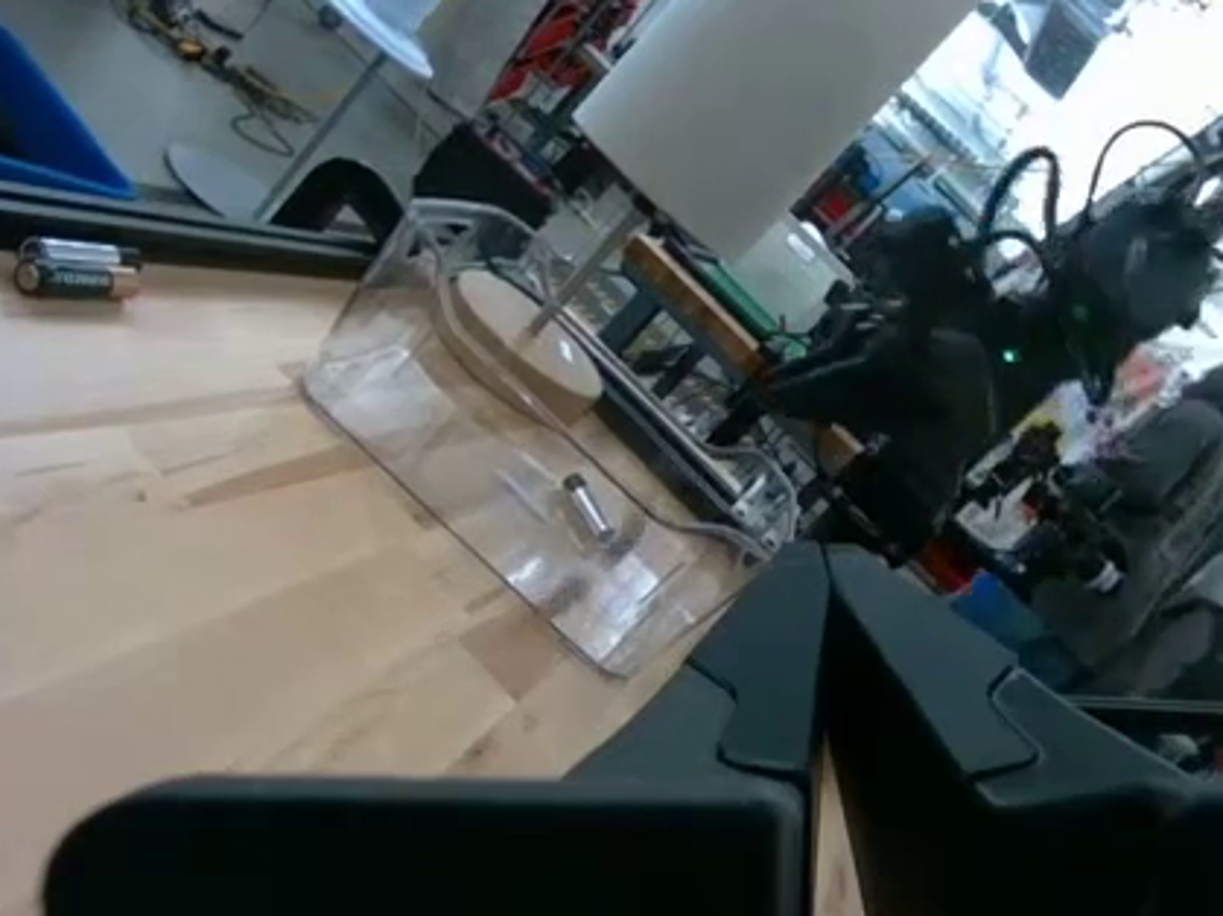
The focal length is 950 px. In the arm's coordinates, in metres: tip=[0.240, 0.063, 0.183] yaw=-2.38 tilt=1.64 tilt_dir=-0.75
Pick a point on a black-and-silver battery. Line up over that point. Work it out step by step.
Black-and-silver battery: pixel (48, 278)
Spot straight below the gripper: below the picture
Offset right in the picture ≈ -0.220 m
Offset up in the picture ≈ 0.273 m
Picture right, in the arm's axes = (cos(yaw), sin(yaw)) = (cos(-2.38), sin(-2.38)) = (-0.724, -0.690)
Picture up, in the arm's axes = (-sin(yaw), cos(yaw)) = (0.690, -0.724)
Move = offset right · picture right + offset up · picture up = -0.220 · (-0.724, -0.690) + 0.273 · (0.690, -0.724) = (0.348, -0.046) m
New position = tip + move = (0.240, 0.063) + (0.348, -0.046) = (0.588, 0.017) m
Length of the move = √(0.348² + (-0.046)²) = 0.351 m
Lined up before the move (within 0.02 m)? 0.351 ≥ 0.02, so no
